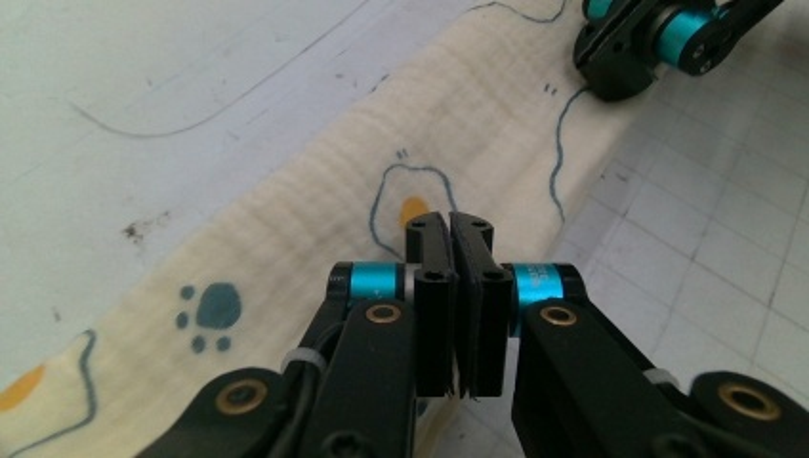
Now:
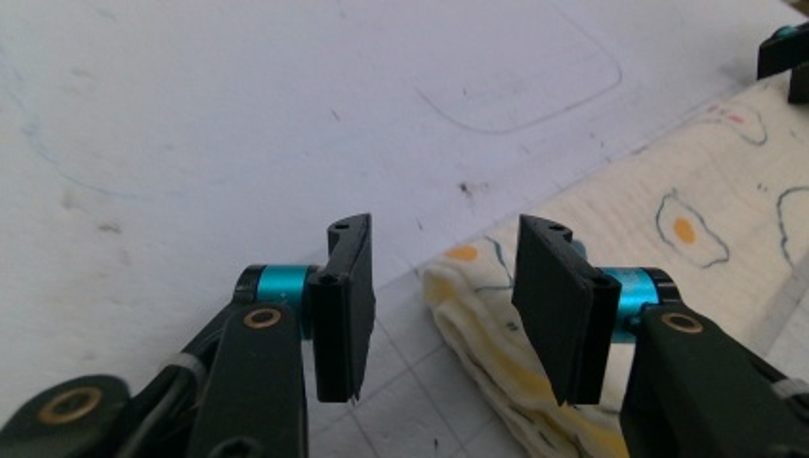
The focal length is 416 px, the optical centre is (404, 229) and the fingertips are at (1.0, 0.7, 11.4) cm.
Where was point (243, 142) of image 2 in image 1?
out of view
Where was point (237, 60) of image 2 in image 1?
out of view
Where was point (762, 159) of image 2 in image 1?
[558, 41]
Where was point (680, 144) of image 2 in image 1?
[422, 62]
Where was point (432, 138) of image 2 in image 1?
[90, 172]
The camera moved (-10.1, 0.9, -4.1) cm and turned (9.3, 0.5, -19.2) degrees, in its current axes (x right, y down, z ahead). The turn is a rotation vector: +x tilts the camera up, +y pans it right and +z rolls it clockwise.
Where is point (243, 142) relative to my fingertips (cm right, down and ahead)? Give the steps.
Match in image 1: out of view, so can't triangulate
Depth by eye ≈ 14.3 cm
Right of the camera = (x - centre x) × depth / focal length = (243 - 404) × 14.3 / 416 = -5.5 cm
Down from the camera = (y - centre y) × depth / focal length = (142 - 229) × 14.3 / 416 = -3.0 cm
From the fingertips = (right, down, depth) - fingertips = (-5.5, -3.0, 14.3) - (1.0, 0.7, 11.4) = (-6.5, -3.7, 2.9) cm
Between the fingers? no
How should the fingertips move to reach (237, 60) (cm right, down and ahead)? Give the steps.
Match in image 1: out of view, so can't triangulate
Depth by eye ≈ 16.5 cm
Right of the camera = (x - centre x) × depth / focal length = (237 - 404) × 16.5 / 416 = -6.6 cm
Down from the camera = (y - centre y) × depth / focal length = (60 - 229) × 16.5 / 416 = -6.7 cm
From the fingertips = (right, down, depth) - fingertips = (-6.6, -6.7, 16.5) - (1.0, 0.7, 11.4) = (-7.6, -7.4, 5.1) cm
Between the fingers? no
